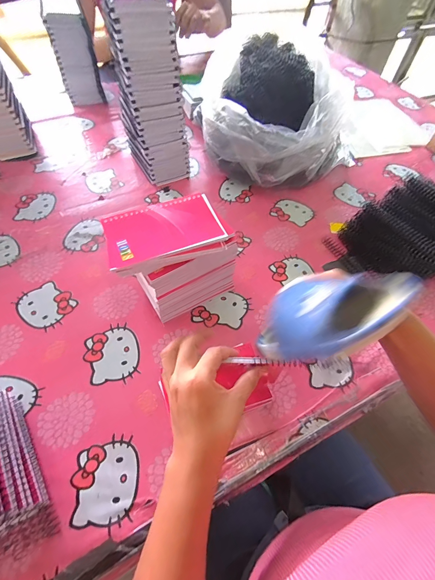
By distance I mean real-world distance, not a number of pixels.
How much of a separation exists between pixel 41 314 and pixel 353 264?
522mm

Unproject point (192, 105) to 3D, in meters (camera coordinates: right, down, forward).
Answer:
(-0.066, -0.483, 0.755)

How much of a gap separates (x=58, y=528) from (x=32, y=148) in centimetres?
73.0

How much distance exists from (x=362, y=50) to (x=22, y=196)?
6.725 ft

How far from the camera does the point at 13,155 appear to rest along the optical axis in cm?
65.9

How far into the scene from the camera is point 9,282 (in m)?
0.469

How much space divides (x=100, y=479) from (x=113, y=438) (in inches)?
1.66

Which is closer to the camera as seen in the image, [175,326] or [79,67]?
[175,326]

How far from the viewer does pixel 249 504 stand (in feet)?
1.528

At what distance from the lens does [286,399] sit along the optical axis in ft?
1.256

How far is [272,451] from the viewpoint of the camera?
0.353 meters

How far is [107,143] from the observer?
0.705 metres

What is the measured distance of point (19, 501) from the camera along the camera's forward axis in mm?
268

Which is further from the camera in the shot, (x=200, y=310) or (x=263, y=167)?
(x=263, y=167)

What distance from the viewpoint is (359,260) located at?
1.674ft

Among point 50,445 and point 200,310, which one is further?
point 200,310

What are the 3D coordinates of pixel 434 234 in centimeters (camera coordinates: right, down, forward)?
(36.3, -9.2, 48.3)

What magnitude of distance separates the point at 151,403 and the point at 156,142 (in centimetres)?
47.1

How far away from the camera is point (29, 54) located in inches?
52.80

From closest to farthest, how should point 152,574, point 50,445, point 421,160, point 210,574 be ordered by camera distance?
point 152,574 < point 50,445 < point 210,574 < point 421,160

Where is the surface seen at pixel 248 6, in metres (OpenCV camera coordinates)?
(0.184, -1.659, 1.685)

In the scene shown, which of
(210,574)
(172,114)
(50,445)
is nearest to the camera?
(50,445)

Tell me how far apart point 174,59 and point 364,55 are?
182.3 cm
